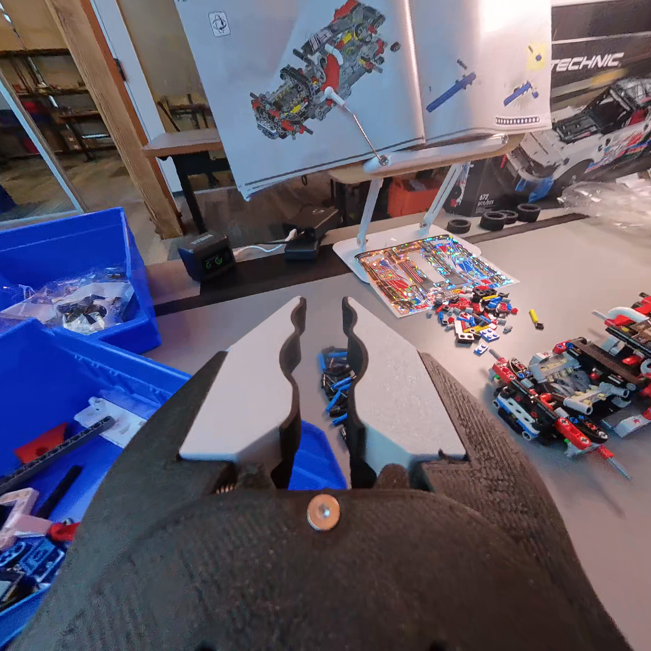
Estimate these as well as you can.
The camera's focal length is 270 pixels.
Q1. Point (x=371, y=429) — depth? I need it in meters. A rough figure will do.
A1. 0.07 meters

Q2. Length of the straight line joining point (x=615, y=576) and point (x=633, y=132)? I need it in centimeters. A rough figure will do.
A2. 72 centimeters

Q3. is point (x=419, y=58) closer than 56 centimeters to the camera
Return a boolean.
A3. true

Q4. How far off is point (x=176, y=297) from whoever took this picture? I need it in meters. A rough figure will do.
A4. 0.43 meters

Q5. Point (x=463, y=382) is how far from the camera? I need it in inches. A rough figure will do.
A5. 11 inches

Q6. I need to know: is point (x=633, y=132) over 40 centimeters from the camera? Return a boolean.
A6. true

